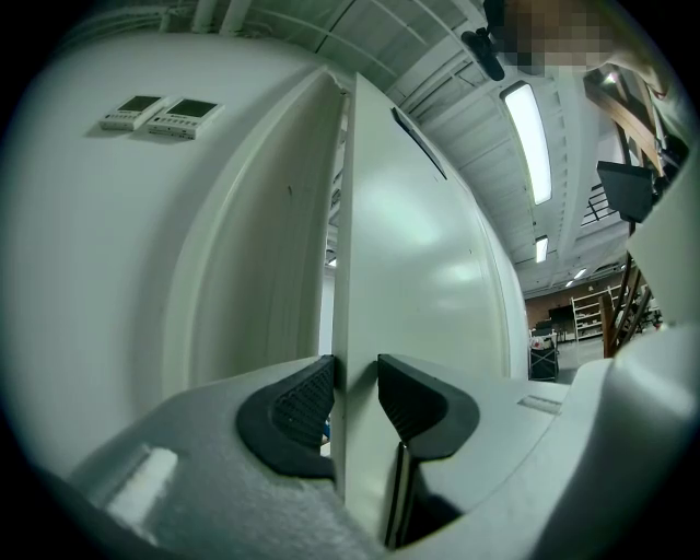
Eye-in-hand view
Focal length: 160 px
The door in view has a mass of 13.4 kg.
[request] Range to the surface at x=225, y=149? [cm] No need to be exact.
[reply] 13 cm
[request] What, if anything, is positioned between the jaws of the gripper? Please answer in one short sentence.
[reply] The edge of a white door is between the gripper's jaws.
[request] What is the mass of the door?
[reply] 13.4 kg
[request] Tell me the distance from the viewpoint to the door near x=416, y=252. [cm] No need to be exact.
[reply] 16 cm
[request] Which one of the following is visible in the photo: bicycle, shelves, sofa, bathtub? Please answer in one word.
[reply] Shelves
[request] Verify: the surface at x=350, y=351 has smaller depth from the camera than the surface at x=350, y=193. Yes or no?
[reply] yes
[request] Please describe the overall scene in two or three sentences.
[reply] A wide-angle view shows a gripper with black jaws at the edge of a partly open white door in an indoor space. Two small control panels with dark screens are mounted on the white wall to the left. To the right, the room has bright ceiling lights and shelving in the background.
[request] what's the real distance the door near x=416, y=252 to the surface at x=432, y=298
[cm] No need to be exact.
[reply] 5 cm
